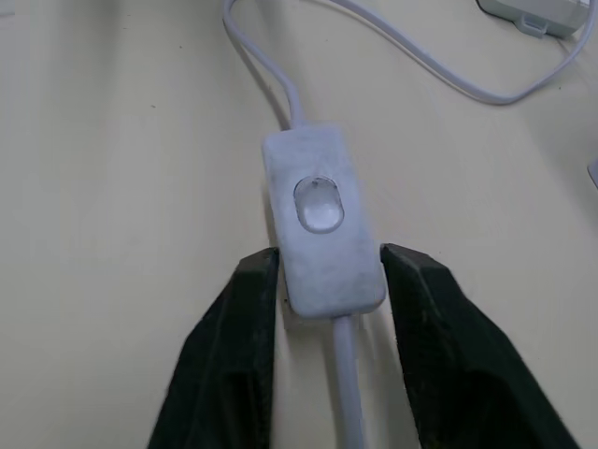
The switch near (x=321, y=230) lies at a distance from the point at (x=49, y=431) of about 8.2 cm.
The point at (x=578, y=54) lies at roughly 26.1 cm from the camera.
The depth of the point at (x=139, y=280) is 11.0 cm.
